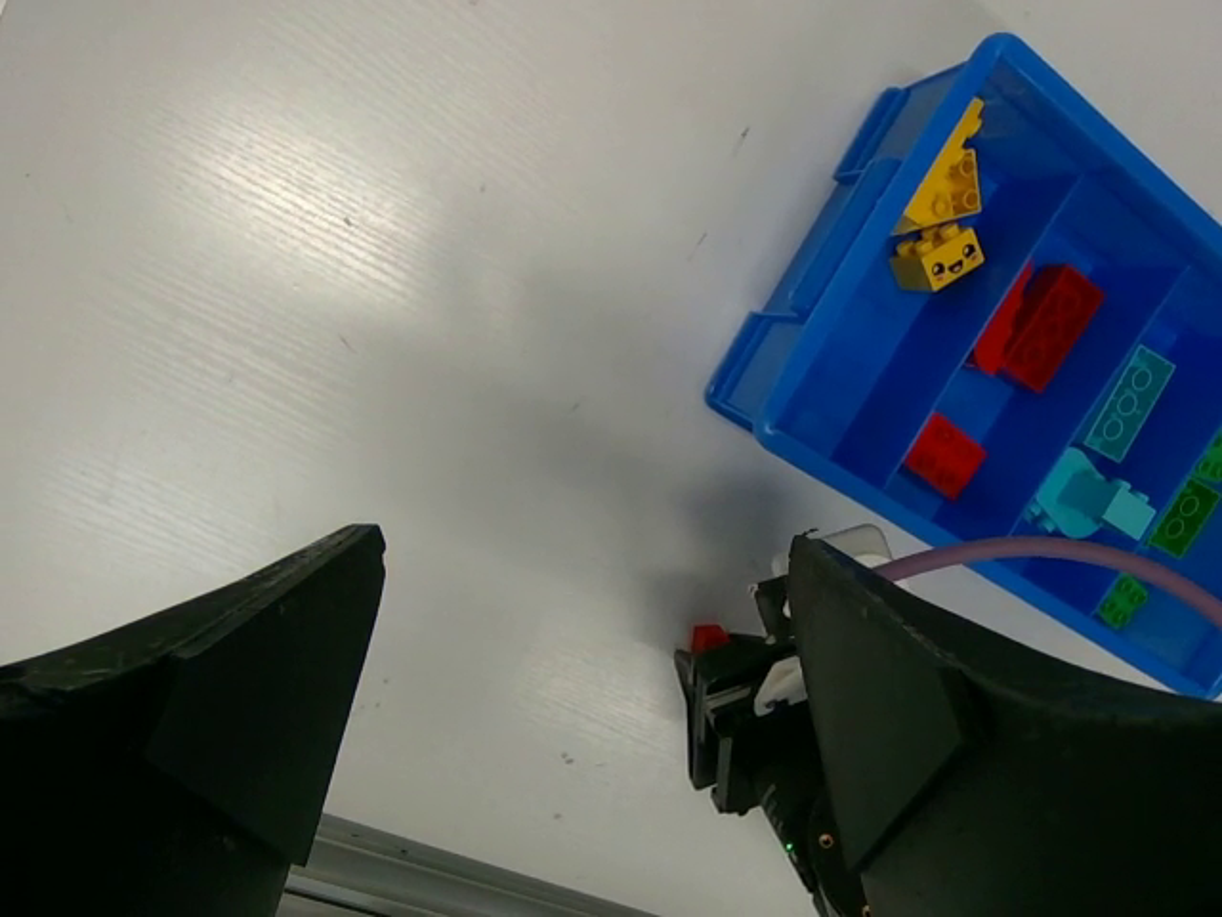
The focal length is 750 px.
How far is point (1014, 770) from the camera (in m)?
0.066
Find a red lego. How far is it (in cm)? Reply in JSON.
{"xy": [944, 453], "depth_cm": 39.6}
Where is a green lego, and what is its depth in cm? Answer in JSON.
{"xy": [1177, 530], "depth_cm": 46.8}
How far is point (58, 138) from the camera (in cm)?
31.8
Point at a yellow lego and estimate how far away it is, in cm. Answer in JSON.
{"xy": [927, 262], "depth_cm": 37.5}
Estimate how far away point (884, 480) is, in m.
0.372
